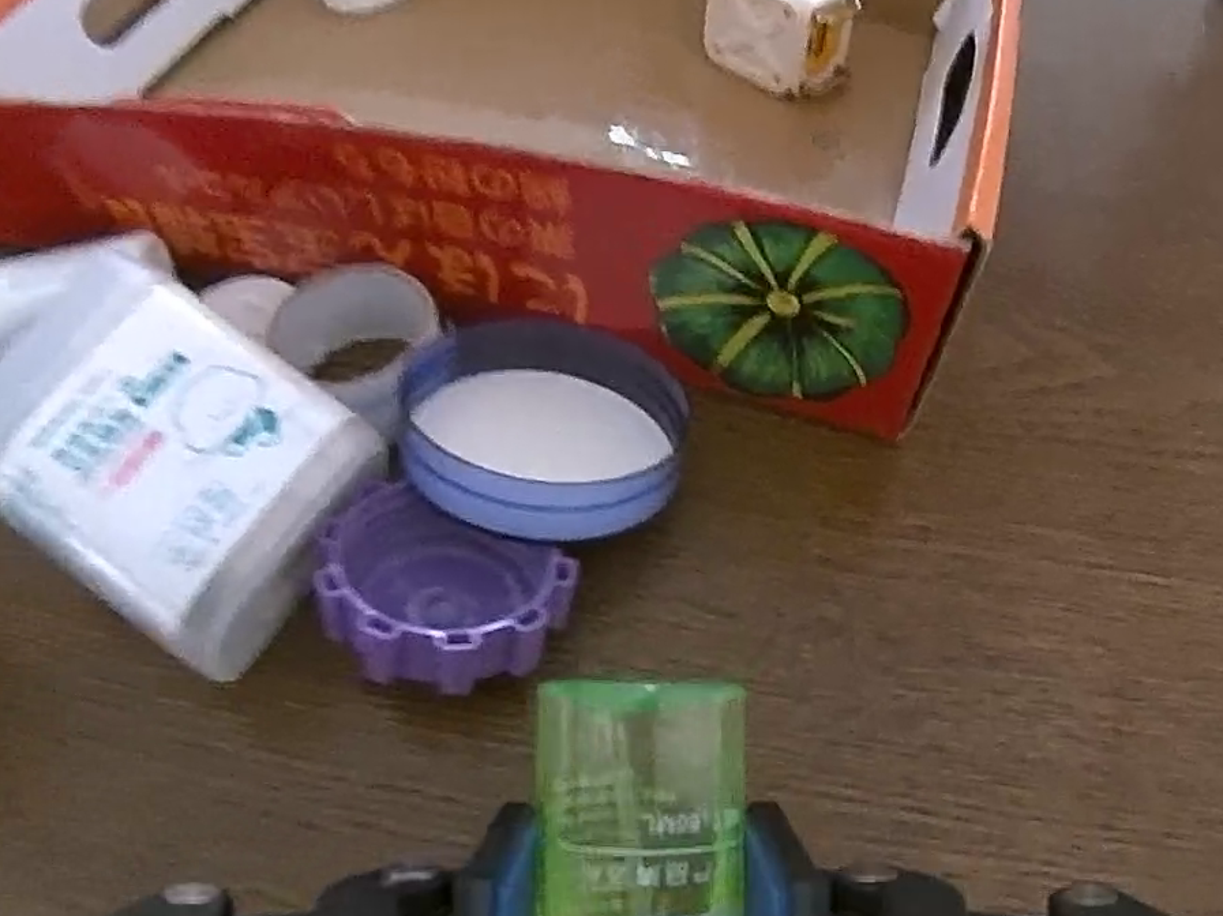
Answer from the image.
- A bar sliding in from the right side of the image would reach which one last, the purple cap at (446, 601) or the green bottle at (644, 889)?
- the purple cap
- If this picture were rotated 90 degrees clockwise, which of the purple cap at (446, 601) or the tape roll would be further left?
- the purple cap
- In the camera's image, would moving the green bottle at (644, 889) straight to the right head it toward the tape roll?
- no
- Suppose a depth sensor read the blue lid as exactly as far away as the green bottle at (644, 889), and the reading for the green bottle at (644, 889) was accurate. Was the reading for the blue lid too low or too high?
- too low
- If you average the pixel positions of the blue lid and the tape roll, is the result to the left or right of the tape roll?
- right
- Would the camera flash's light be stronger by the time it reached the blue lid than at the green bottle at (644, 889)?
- no
